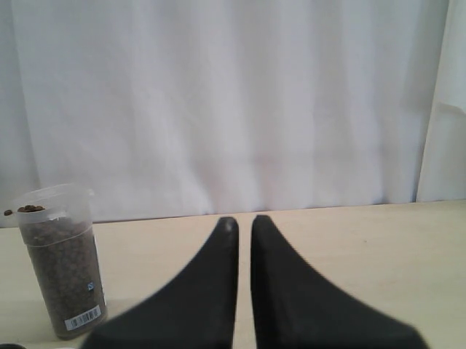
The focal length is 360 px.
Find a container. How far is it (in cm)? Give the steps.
Location: (62, 262)
Edges: (46, 187), (85, 332)
Apparent size = sqrt((85 - 46)^2 + (332 - 187)^2) = 150 px
Real size: about 18.0 cm
Distance from the camera = focal length * real size / apparent size = 360 * 18.0 / 150 = 43.2 cm
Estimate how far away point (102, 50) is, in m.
0.622
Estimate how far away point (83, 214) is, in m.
0.415
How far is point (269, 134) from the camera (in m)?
0.678
